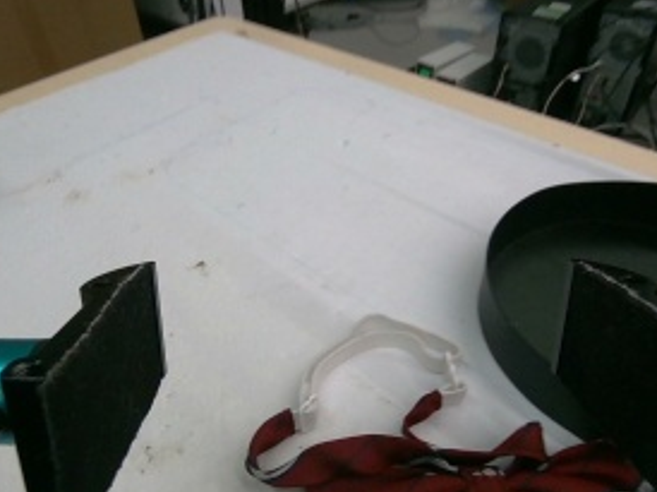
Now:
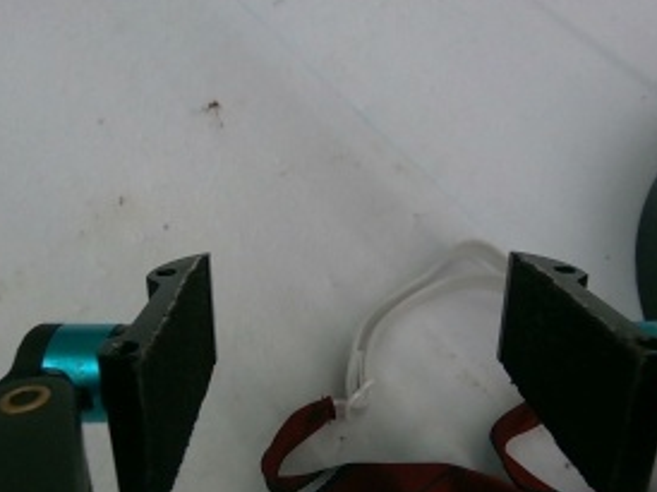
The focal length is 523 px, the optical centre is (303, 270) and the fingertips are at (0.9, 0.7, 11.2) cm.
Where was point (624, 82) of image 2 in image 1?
[458, 229]
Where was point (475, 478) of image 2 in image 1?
[389, 441]
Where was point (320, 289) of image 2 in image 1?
[278, 359]
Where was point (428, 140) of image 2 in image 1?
[342, 270]
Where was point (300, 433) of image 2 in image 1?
[271, 436]
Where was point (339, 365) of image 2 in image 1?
[294, 394]
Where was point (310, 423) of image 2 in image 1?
[277, 429]
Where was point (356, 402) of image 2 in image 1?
[306, 408]
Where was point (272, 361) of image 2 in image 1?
[250, 404]
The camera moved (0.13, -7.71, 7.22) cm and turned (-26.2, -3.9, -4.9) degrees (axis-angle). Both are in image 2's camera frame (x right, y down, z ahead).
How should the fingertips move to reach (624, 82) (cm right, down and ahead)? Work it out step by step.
Same point in image 1: (458, 229)
Lens distortion: small
With the camera's turn undone = (458, 229) rotated by (26.2, 3.9, 4.9) degrees = (541, -26)
Shift in y = -26 - 82 = -108 px
Pixels from centre = -26 - 270 = -296 px
Depth = (focal length * move down - pixels from centre * move ahead) / shift = (523 * (-7.71) - (-296) * 7.22) / (-108) = (-4032.33 - (-2137.12)) / (-108) = -1895.21 / (-108) = 17.5 cm
Right of the camera ≈ 10.9 cm
Down from the camera ≈ -6.3 cm
Offset = (right, down, depth) - fingertips = (10.9, -6.3, 17.5) - (0.9, 0.7, 11.2) = (10.0, -7.0, 6.3) cm
Would the fingertips close on that exact spot? no
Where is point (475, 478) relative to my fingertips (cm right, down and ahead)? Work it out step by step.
Same point in image 1: (389, 441)
Lens distortion: small
With the camera's turn undone = (389, 441) rotated by (26.2, 3.9, 4.9) degrees = (418, 204)
Shift in y = 204 - 478 = -274 px
Pixels from centre = 204 - 270 = -66 px
Depth = (focal length * move down - pixels from centre * move ahead) / shift = (523 * (-7.71) - (-66) * 7.22) / (-274) = (-4032.33 - (-476.52)) / (-274) = -3555.81 / (-274) = 13.0 cm
Right of the camera = (x - centre x) * depth / focal length = (475 - 303) * 13.0 / 523 = 4.3 cm
Down from the camera = (y - centre y) * depth / focal length = (478 - 270) * 13.0 / 523 = 5.2 cm
Offset = (right, down, depth) - fingertips = (4.3, 5.2, 13.0) - (0.9, 0.7, 11.2) = (3.4, 4.5, 1.8) cm
Would the fingertips close on that exact spot? no
